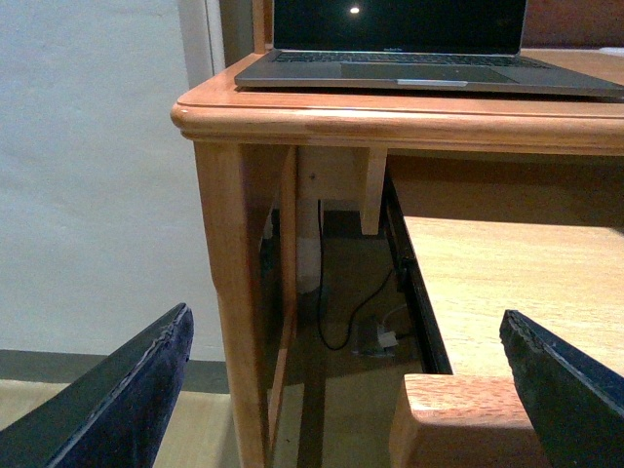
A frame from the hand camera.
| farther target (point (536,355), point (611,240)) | point (611,240) |
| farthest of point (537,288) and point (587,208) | point (587,208) |
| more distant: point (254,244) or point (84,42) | point (84,42) |
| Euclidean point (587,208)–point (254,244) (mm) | 295 |
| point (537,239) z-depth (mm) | 287 |
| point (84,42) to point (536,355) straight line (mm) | 653 |
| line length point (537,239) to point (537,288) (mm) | 64 |
